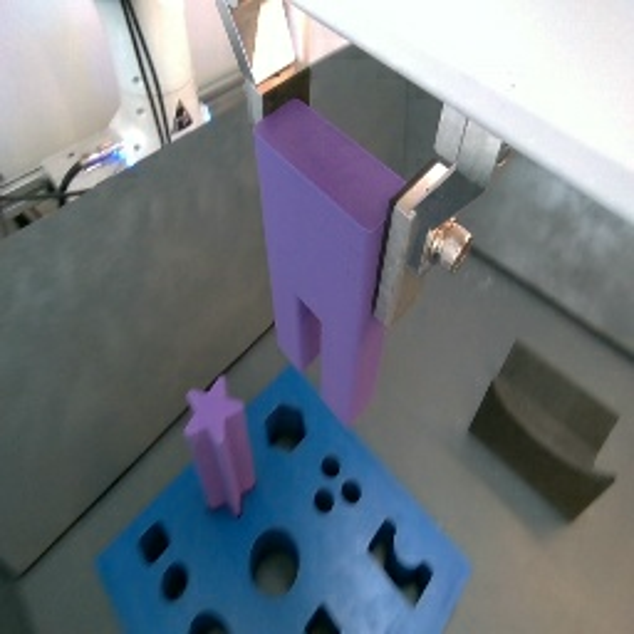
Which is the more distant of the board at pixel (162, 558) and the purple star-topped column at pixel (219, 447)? The board.
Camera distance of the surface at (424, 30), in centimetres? 7.4 cm.
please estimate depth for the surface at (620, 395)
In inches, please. 19.0 in.
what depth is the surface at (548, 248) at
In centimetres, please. 55.8 cm.
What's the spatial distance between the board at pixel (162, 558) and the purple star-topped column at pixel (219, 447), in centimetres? 11.7 cm.
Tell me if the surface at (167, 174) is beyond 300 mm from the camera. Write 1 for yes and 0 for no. 1
